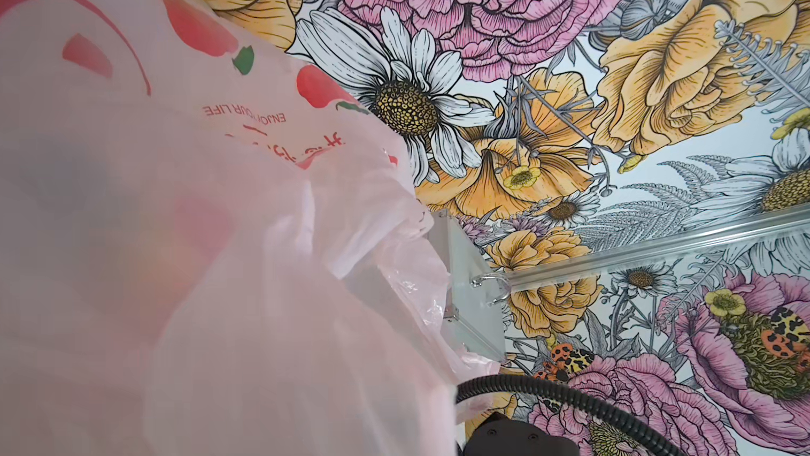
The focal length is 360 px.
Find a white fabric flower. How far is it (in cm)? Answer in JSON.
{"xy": [394, 74], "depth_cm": 50.4}
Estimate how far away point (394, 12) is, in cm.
43.8
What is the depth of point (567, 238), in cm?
83.4
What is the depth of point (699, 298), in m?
0.767
